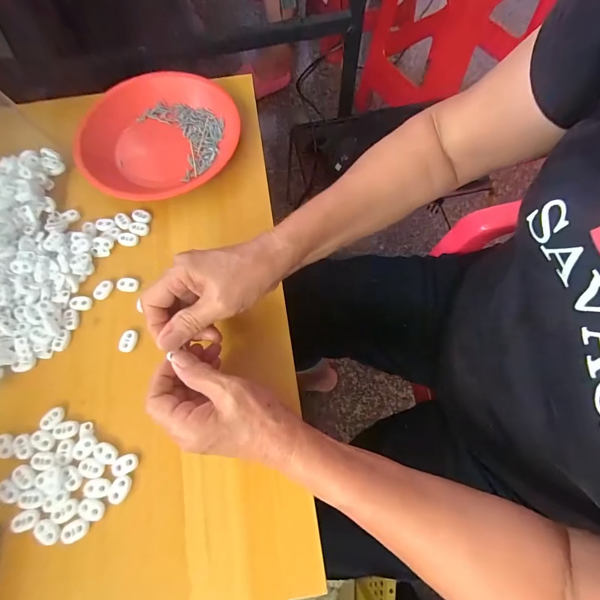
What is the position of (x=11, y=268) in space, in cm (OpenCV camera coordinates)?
(-30.0, -3.3, 35.1)

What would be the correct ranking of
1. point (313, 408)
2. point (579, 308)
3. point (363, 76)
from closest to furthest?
point (579, 308), point (313, 408), point (363, 76)

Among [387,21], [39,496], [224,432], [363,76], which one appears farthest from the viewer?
[363,76]

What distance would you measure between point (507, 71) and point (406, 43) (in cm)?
103.6

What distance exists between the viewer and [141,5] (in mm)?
863

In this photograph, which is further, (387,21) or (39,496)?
(387,21)

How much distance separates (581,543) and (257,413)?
242 mm

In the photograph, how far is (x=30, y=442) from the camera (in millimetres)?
308

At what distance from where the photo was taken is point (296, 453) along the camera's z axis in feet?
0.84

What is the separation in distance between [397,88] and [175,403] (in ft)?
4.47

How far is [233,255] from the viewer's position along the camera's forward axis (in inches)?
10.81

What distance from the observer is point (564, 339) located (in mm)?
223

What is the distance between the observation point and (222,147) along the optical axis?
418 millimetres

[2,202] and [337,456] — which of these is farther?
[2,202]

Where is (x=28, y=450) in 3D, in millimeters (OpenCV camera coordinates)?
(-246, 137, 307)

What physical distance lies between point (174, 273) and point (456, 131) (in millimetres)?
273

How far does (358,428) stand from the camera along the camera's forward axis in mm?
804

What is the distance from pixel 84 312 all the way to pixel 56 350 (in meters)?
0.04

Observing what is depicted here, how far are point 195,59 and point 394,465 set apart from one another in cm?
118.0

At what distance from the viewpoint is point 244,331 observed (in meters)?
0.36

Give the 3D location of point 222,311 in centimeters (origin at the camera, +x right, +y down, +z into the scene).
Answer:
(-6.2, 0.9, 27.2)

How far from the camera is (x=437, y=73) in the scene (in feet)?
3.88
